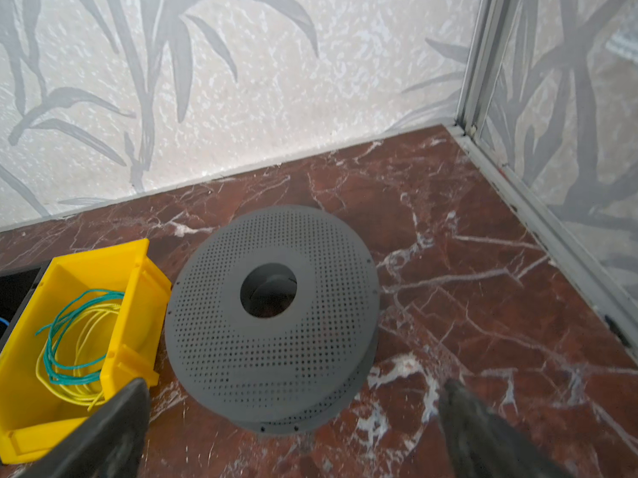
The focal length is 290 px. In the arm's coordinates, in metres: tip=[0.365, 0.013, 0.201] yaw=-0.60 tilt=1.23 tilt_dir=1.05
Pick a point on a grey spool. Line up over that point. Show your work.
Grey spool: pixel (272, 353)
Going straight down, the gripper lands at: (343, 464)
Error right in the image: about -0.043 m
Error up in the image: about 0.063 m
Image right, in the arm's axes = (cos(yaw), sin(yaw)) = (cos(-0.60), sin(-0.60)) = (0.825, -0.565)
Image up, in the arm's axes = (-sin(yaw), cos(yaw)) = (0.565, 0.825)
Move = error right * image right + error up * image up = -0.043 * (0.825, -0.565) + 0.063 * (0.565, 0.825) = (0.000, 0.076) m
New position = tip + move = (0.365, 0.013) + (0.000, 0.076) = (0.365, 0.089) m
Length of the move = sqrt(0.000^2 + 0.076^2) = 0.076 m
Lined up already (within 0.02 m)? 0.076 >= 0.02, so no
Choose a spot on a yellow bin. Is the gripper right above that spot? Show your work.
Yellow bin: pixel (22, 430)
Going straight down, the gripper lands at: (343, 464)
Error right in the image: about -0.270 m
Error up in the image: about 0.026 m
Image right, in the arm's axes = (cos(yaw), sin(yaw)) = (cos(-0.60), sin(-0.60)) = (0.825, -0.565)
Image up, in the arm's axes = (-sin(yaw), cos(yaw)) = (0.565, 0.825)
Move = error right * image right + error up * image up = -0.270 * (0.825, -0.565) + 0.026 * (0.565, 0.825) = (-0.208, 0.174) m
New position = tip + move = (0.365, 0.013) + (-0.208, 0.174) = (0.157, 0.187) m
Length of the move = sqrt((-0.208)^2 + 0.174^2) = 0.271 m
Lined up (within 0.02 m)? 0.271 >= 0.02, so no
